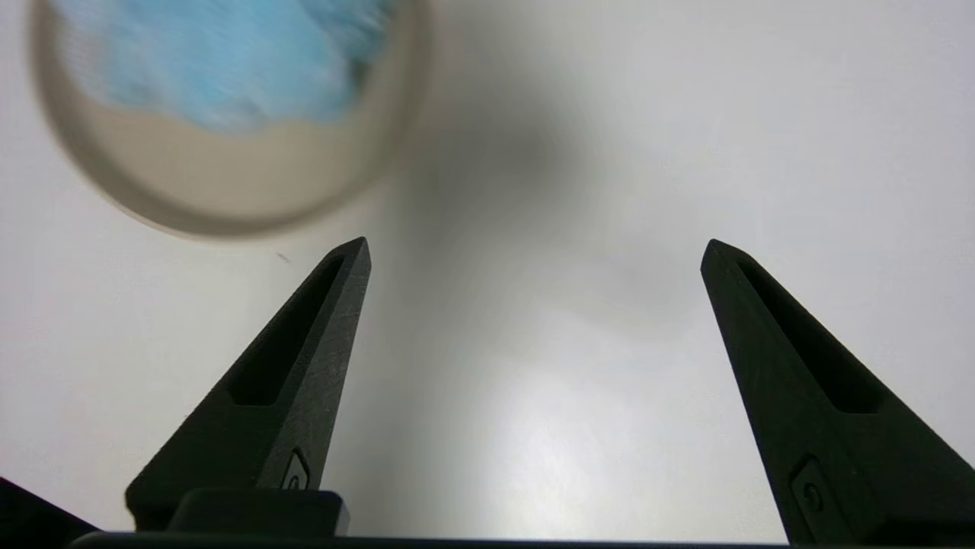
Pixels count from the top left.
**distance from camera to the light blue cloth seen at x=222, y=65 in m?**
0.287

